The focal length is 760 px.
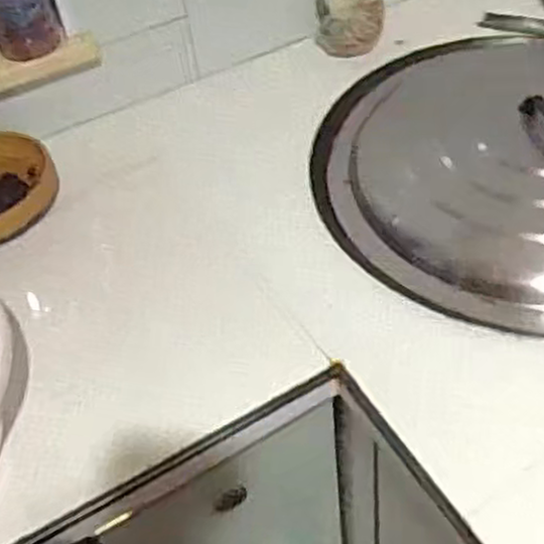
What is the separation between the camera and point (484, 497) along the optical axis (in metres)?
0.743

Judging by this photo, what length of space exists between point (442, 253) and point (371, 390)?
24.6 cm

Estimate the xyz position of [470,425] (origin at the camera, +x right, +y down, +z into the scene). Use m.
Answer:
(0.205, 0.156, 0.779)

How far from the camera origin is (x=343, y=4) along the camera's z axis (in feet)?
3.741

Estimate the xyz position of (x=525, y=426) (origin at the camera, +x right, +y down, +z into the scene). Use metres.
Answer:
(0.262, 0.158, 0.781)

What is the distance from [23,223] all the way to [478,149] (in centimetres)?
60.8

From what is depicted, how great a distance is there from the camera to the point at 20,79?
1.057m

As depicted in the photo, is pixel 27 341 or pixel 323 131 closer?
pixel 27 341

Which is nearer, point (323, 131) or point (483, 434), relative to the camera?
point (483, 434)

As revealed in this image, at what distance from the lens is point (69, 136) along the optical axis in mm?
1079

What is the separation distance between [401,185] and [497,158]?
0.429 ft

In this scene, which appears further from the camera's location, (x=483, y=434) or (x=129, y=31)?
(x=129, y=31)

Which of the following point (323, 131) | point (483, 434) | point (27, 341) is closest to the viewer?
point (483, 434)

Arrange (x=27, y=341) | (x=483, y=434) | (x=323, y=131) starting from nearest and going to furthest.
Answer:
(x=483, y=434)
(x=27, y=341)
(x=323, y=131)

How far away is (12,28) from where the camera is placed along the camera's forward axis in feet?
3.310

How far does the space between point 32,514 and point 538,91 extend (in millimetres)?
806

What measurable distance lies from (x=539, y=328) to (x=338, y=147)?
39.1 cm

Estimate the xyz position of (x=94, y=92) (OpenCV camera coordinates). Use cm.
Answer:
(-26.7, -27.2, 113.5)

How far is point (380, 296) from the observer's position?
88.3 centimetres

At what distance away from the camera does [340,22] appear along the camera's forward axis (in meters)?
1.166

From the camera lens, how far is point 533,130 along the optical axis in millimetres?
970

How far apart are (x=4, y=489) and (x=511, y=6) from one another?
42.84 inches

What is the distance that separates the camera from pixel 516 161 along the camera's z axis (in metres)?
0.971
